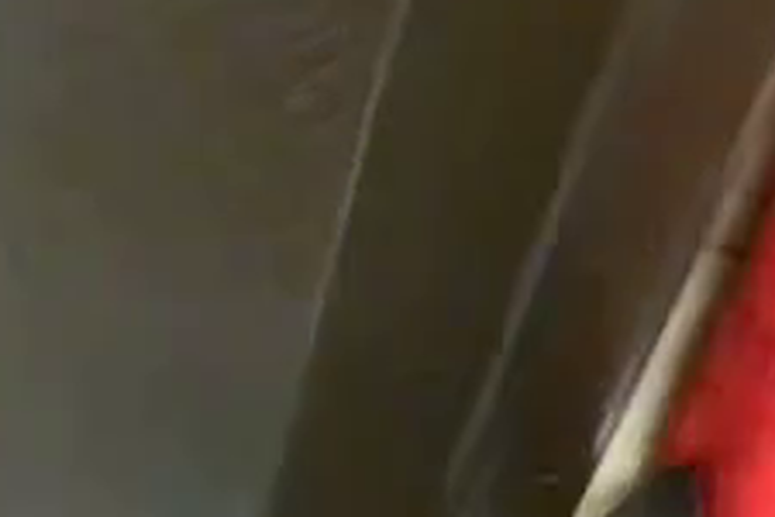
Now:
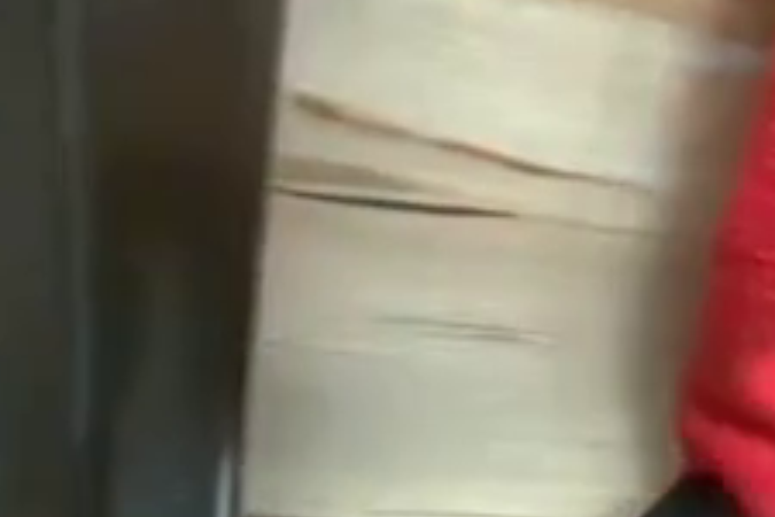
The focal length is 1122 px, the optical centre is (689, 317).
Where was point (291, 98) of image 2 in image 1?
moved
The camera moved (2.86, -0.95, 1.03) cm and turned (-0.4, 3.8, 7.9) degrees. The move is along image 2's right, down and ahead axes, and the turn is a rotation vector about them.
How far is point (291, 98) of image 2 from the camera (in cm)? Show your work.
Same point in image 1: it moved, so can't triangulate
Depth ≈ 7.5 cm
